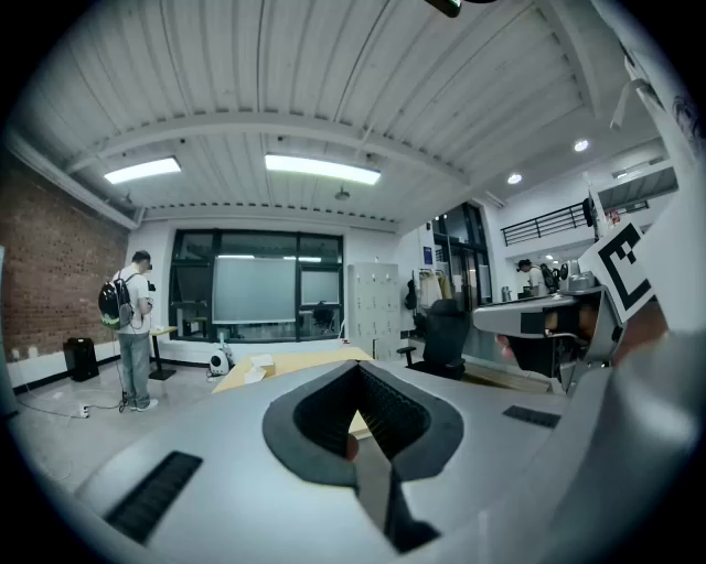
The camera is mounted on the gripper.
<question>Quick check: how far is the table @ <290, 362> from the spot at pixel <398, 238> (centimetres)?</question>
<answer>Looks like 337.2 cm.</answer>
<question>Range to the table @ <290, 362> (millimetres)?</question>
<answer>Looks like 1059 mm.</answer>
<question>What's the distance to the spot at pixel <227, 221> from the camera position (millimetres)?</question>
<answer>I'd say 2456 mm.</answer>
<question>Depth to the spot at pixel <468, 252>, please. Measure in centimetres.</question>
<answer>It's roughly 509.5 cm from the lens.</answer>
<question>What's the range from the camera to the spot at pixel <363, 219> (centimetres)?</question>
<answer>331.1 cm from the camera.</answer>
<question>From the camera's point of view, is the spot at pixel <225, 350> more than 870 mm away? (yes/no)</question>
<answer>yes</answer>
